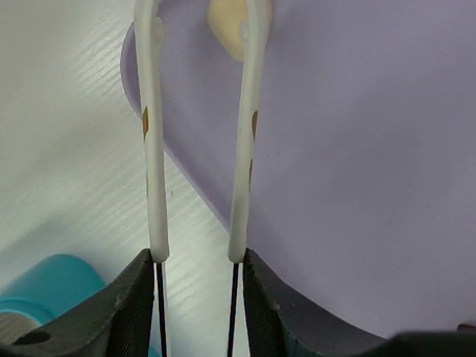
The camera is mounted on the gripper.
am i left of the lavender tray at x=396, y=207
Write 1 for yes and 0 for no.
1

